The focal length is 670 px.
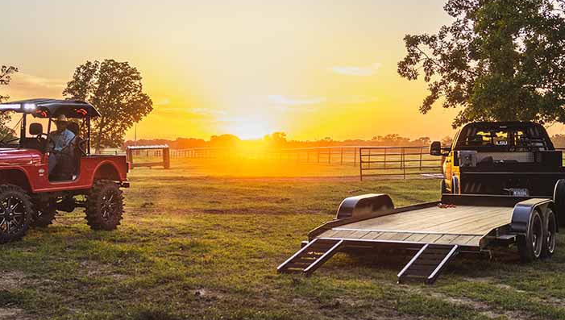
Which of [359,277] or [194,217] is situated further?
[194,217]

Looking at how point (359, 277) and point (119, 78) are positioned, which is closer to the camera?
point (359, 277)

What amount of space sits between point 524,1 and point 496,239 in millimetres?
11817

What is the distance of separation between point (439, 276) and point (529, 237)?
1890mm

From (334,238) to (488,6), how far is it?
1270 centimetres

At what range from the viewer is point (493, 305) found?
699 cm

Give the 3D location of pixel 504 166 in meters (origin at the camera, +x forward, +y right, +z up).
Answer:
(13.77, 4.57, -0.13)

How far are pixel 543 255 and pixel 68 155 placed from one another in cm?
881

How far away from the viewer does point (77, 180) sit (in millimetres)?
13321

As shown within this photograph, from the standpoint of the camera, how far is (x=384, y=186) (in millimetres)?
27081

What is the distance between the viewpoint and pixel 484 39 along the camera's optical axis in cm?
1984

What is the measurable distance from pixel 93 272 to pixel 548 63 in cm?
1447

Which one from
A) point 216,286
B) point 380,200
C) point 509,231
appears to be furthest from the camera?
point 380,200

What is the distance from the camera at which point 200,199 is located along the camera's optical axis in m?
21.0

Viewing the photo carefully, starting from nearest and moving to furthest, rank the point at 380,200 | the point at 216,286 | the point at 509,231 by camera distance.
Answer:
the point at 216,286
the point at 509,231
the point at 380,200

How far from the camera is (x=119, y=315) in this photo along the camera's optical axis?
21.5ft

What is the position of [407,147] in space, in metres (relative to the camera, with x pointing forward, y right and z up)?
(37.69, 7.03, 0.68)

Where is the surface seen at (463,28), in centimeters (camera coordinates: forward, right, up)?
(2419, 654, 476)

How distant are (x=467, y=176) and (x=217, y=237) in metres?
5.35

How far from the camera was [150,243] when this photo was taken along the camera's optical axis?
11.8 meters

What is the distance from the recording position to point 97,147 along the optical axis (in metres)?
59.9

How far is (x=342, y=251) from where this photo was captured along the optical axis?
364 inches
